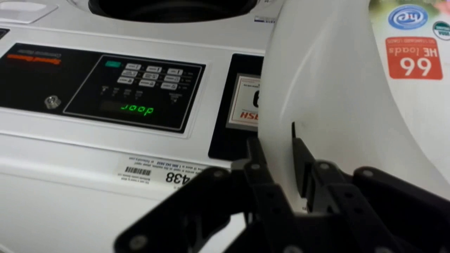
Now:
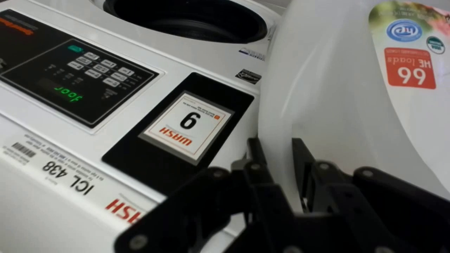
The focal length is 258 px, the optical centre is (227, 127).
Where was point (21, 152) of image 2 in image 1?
[137, 173]
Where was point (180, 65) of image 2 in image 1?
[218, 51]
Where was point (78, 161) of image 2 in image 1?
[192, 165]
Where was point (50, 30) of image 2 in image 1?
[74, 53]
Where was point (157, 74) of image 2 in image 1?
[204, 66]
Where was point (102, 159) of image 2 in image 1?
[210, 156]
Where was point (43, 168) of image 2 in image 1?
[167, 180]
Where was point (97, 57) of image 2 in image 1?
[139, 65]
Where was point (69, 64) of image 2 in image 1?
[118, 81]
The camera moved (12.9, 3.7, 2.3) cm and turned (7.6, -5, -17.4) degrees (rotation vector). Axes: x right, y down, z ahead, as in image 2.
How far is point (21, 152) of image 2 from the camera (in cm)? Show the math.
In image 1: (137, 173)
Lens distortion: small
Without the rotation = (137, 173) rotated by (-7.6, 5, 17.4) degrees = (145, 181)
Shift in x = 145 - 21 = 124 px
Pixels from centre = 145 - 227 = -82 px
Depth = (focal length * move right - pixels from centre * move ahead) / shift = (258 * 12.9 - (-82) * 2.3) / 124 = (3328.2 - (-188.6)) / 124 = 3516.8 / 124 = 28.4 cm
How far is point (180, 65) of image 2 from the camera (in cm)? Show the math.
In image 1: (218, 51)
Lens distortion: small
Without the rotation = (218, 51) rotated by (-7.6, 5, 17.4) degrees = (258, 90)
Shift in x = 258 - 180 = 78 px
Pixels from centre = 258 - 227 = 31 px
Depth = (focal length * move right - pixels from centre * move ahead) / shift = (258 * 12.9 - 31 * 2.3) / 78 = (3328.2 - 71.3) / 78 = 3256.9 / 78 = 41.8 cm
